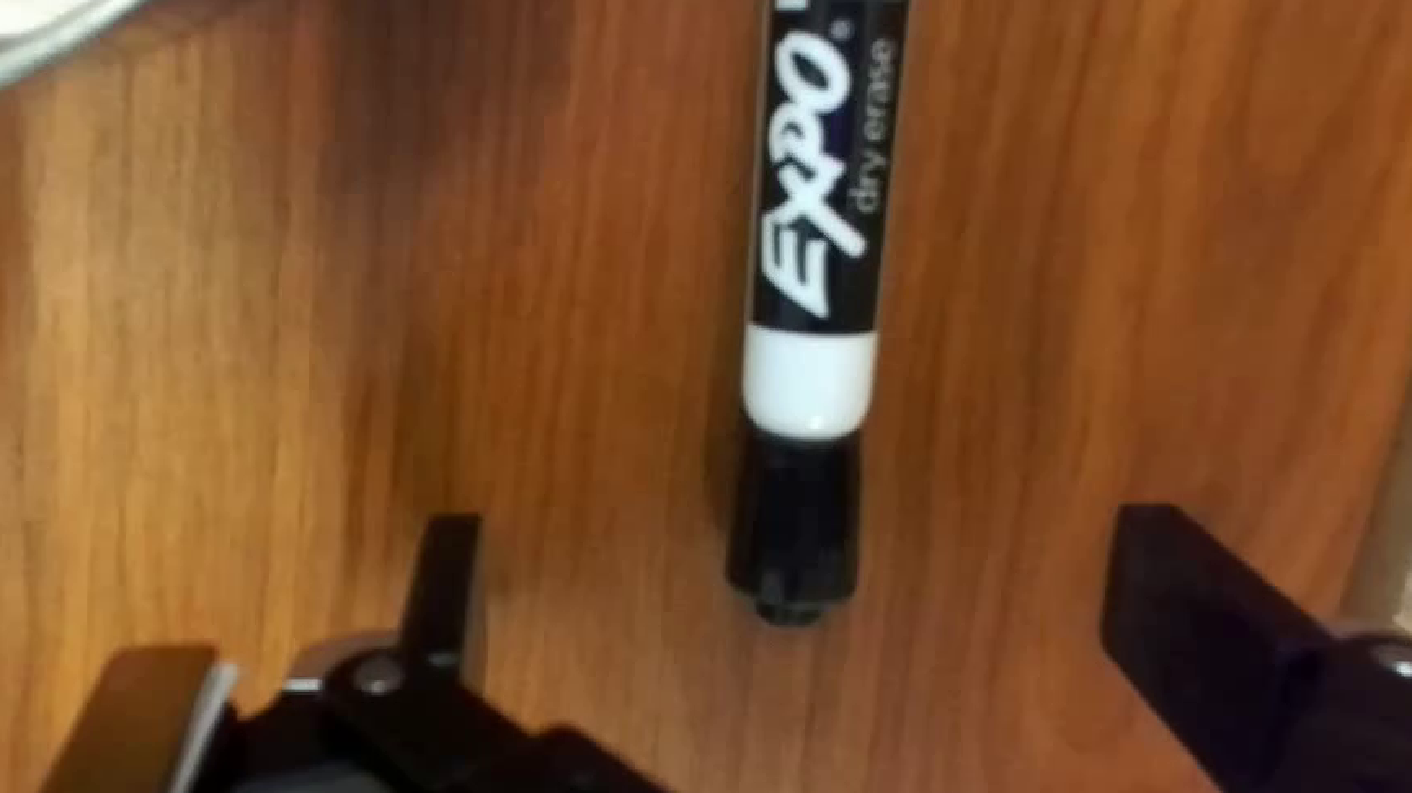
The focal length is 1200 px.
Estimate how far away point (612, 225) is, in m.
0.154
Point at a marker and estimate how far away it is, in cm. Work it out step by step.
Pixel: (795, 405)
Opposite edges: (753, 217), (883, 230)
Span in pixels = √((883 - 753)² + (230 - 217)²) = 131 px
True span ≈ 1.6 cm
Distance from the camera = focal length × true span / span in pixels = 1200 × 1.6 / 131 = 14.7 cm
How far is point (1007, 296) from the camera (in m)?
0.161
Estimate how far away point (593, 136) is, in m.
0.151
